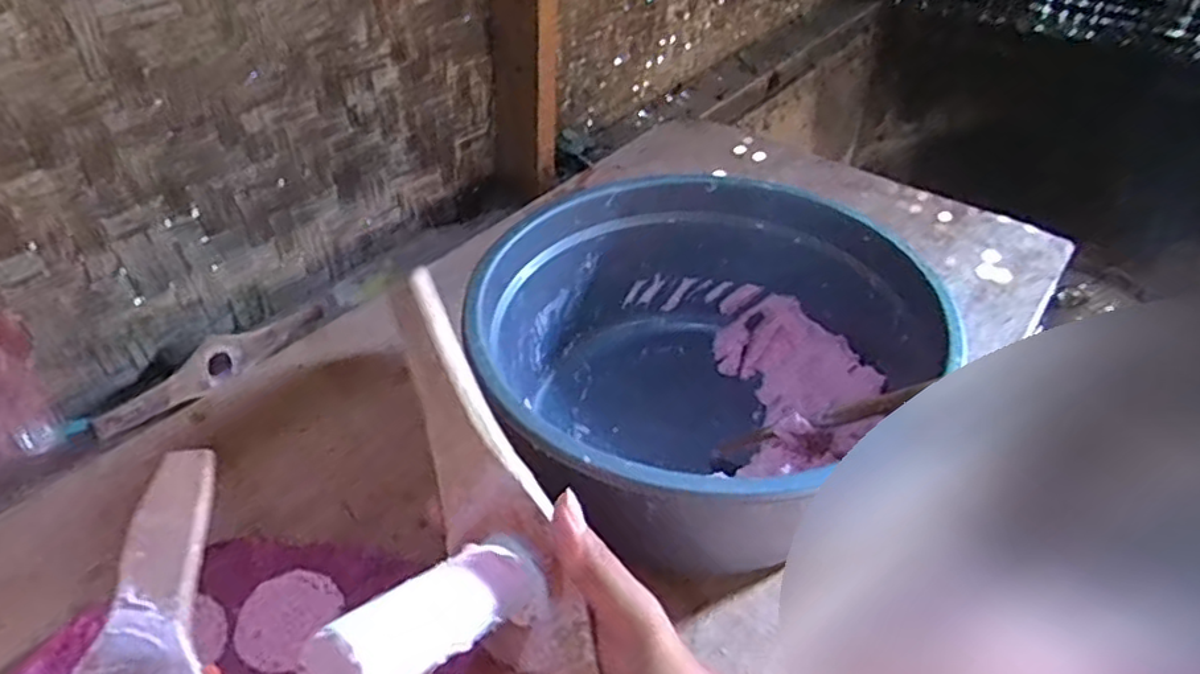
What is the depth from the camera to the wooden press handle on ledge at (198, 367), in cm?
90.8
